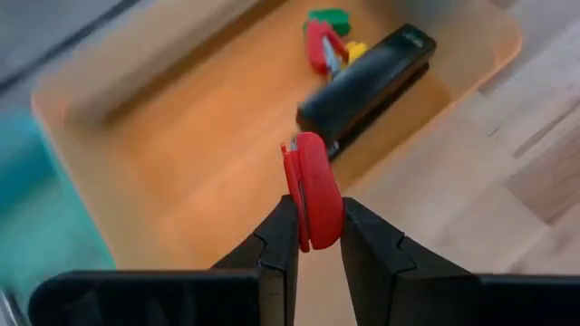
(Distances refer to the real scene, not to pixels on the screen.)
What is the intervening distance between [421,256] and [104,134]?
256mm

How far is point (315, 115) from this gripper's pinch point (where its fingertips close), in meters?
0.081

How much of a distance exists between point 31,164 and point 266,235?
252 mm

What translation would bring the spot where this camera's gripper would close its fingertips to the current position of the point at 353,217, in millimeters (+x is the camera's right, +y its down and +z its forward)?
(8, -3, -21)

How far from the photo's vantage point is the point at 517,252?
18.9 cm

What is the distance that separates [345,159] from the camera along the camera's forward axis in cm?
21.9

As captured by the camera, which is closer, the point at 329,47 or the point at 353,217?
the point at 353,217

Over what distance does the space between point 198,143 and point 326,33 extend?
0.132m

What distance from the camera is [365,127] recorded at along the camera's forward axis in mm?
222

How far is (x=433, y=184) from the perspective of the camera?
0.680 feet

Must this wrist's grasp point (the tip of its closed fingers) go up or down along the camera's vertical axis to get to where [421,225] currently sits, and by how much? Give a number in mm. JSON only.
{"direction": "down", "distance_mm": 22}

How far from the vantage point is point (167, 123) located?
244 millimetres

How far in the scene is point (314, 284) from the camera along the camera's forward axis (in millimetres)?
196

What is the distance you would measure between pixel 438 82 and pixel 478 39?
0.054 m

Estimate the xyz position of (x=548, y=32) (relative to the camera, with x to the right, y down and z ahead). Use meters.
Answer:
(0.204, -0.107, 0.232)

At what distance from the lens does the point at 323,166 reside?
100 mm

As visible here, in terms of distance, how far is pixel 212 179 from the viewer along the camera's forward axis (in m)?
0.225

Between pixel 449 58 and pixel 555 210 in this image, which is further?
pixel 449 58

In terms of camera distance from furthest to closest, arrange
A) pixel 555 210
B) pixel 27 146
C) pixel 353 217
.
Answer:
pixel 27 146
pixel 555 210
pixel 353 217

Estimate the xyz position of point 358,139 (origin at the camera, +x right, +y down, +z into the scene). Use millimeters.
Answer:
(50, -20, 222)

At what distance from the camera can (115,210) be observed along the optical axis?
0.194 m

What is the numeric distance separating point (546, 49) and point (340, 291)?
0.244 meters

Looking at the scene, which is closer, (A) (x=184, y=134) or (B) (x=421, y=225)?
(B) (x=421, y=225)

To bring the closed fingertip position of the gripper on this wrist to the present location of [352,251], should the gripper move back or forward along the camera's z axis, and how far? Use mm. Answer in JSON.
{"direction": "back", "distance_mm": 19}

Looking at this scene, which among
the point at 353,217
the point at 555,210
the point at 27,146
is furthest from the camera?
the point at 27,146

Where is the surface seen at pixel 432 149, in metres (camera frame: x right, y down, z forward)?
(0.103, -0.012, 0.215)

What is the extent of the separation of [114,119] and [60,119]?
0.169 feet
